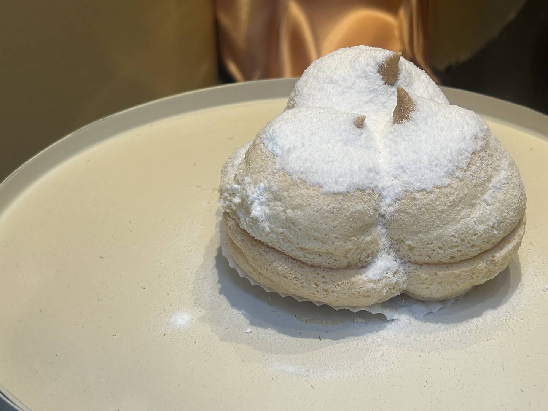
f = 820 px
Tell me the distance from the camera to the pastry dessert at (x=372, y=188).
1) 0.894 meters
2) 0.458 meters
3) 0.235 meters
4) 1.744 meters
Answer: 3
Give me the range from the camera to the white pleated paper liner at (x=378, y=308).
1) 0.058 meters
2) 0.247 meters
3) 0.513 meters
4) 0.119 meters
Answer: 2
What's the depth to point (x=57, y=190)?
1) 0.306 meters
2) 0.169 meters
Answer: 1
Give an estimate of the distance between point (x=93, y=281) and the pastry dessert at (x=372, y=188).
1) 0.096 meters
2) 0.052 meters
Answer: 1
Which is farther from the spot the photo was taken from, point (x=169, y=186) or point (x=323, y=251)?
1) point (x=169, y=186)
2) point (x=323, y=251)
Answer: 1
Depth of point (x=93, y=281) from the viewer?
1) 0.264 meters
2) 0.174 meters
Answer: 1
